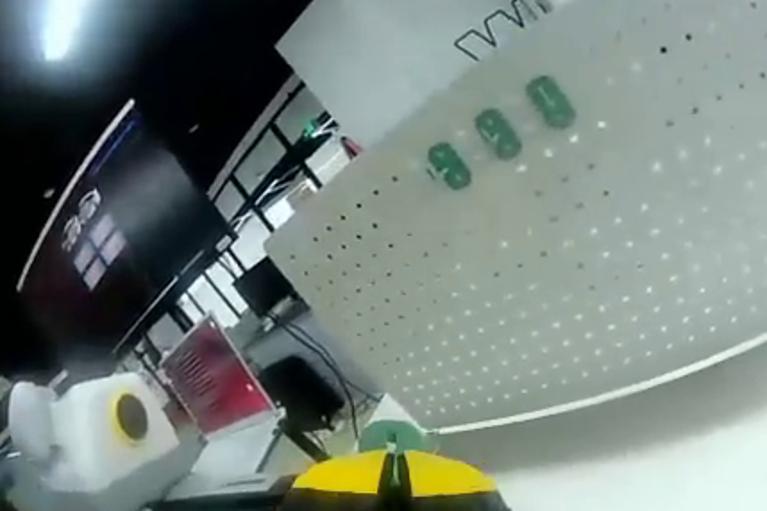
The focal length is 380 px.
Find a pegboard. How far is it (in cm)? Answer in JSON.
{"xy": [658, 229], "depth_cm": 25.9}
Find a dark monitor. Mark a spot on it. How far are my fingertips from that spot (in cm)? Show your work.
Where the fingertips would meet: pixel (422, 428), depth ≈ 12.8 cm
Dark monitor: pixel (261, 286), depth ≈ 280.7 cm
Ahead = object depth - fingertip depth = 280.7 - 12.8 = 267.9 cm
Right of the fingertips ≈ -100.5 cm
Down from the fingertips ≈ 4.1 cm
Distance = sqrt(ahead^2 + right^2 + down^2) = sqrt(267.9^2 + (-100.5)^2 + 4.1^2) = 286.2 cm
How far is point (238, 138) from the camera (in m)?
3.95
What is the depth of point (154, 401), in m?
0.16
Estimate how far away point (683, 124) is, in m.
0.21
